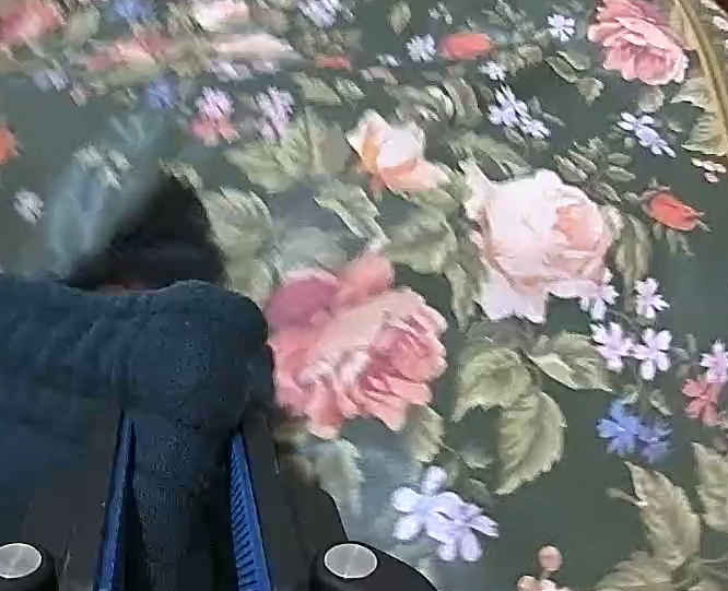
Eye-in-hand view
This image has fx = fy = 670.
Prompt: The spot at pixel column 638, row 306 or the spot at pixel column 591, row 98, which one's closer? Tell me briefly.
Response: That's the spot at pixel column 638, row 306.

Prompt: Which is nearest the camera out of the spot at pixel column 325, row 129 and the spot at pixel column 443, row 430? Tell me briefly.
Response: Going with the spot at pixel column 443, row 430.

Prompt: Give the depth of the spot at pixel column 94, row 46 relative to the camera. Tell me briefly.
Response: It's 34.5 cm away.

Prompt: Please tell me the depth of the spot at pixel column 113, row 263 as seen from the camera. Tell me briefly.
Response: Depth: 21.1 cm.

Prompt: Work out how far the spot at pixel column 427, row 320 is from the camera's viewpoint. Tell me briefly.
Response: The depth is 20.8 cm.

